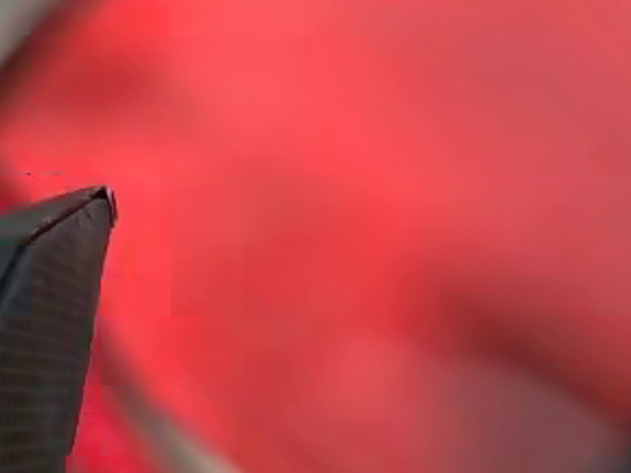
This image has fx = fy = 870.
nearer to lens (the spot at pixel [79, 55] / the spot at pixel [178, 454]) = The spot at pixel [178, 454].
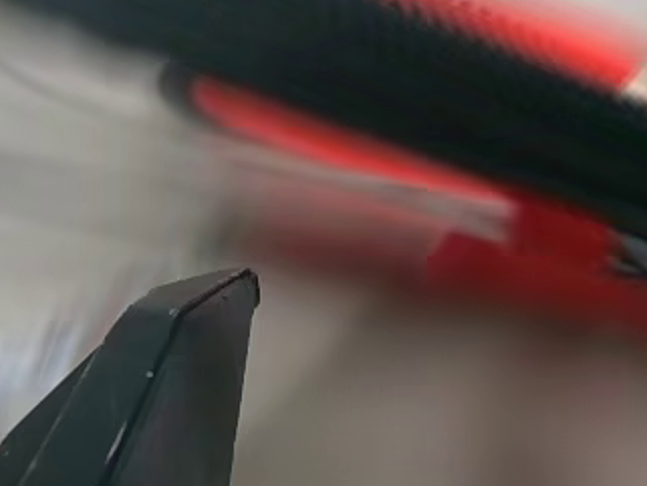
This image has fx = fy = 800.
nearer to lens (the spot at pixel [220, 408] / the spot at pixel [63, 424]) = The spot at pixel [63, 424].
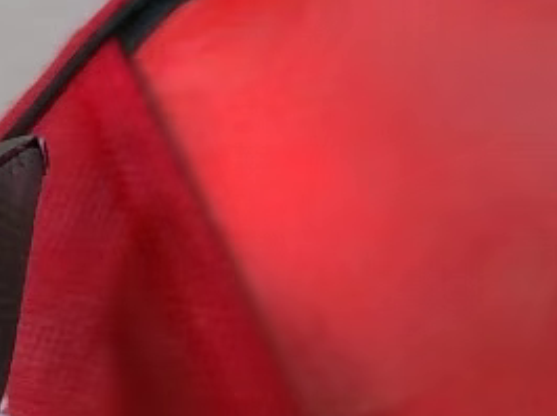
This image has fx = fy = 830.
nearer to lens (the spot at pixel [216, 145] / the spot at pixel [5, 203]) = The spot at pixel [5, 203].
